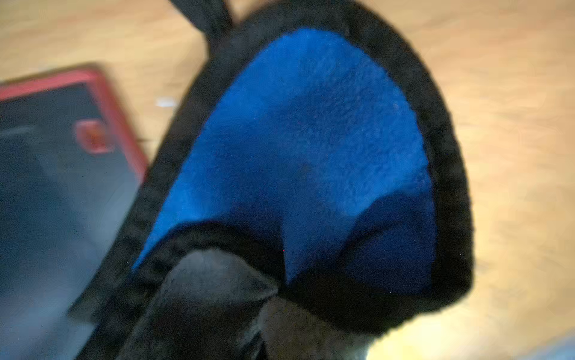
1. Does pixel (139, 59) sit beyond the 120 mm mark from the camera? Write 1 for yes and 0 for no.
0
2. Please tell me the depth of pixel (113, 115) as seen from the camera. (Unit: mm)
79 mm.
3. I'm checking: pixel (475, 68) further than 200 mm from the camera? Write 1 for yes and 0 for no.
0
